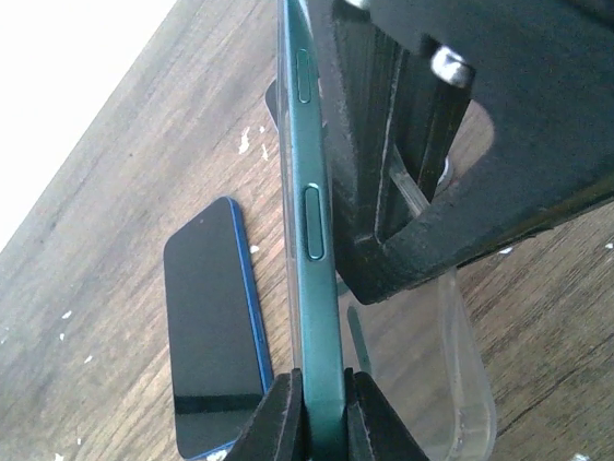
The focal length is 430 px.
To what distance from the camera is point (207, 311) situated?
25.5cm

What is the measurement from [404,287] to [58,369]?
14.72 inches

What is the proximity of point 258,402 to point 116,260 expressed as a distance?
0.216 metres

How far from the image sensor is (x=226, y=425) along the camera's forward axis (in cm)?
21.6

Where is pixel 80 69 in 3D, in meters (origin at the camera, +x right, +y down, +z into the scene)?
(-0.254, -0.180, 0.490)

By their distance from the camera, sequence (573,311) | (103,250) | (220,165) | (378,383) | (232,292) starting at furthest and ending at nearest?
(103,250)
(220,165)
(232,292)
(378,383)
(573,311)

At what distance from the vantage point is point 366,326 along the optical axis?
0.195m

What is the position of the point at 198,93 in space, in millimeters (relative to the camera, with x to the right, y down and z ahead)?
(-94, -119, 378)

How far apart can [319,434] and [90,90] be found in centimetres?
54.1

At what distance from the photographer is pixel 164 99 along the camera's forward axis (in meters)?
0.417

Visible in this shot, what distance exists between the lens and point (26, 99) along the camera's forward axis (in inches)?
18.98

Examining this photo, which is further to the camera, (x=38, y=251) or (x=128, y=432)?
(x=38, y=251)

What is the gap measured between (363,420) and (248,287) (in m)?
0.179

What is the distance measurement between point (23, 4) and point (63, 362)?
34.7cm

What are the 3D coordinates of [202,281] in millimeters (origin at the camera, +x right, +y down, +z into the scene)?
(-65, 32, 267)

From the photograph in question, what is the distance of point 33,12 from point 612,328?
543 millimetres

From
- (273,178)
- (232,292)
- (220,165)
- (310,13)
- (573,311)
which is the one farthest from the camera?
(220,165)

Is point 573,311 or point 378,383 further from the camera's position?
point 378,383

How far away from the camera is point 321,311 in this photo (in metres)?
0.081

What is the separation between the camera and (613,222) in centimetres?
14.7

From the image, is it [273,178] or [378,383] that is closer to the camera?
[378,383]

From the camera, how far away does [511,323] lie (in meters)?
0.157

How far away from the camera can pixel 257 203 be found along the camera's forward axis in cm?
27.4
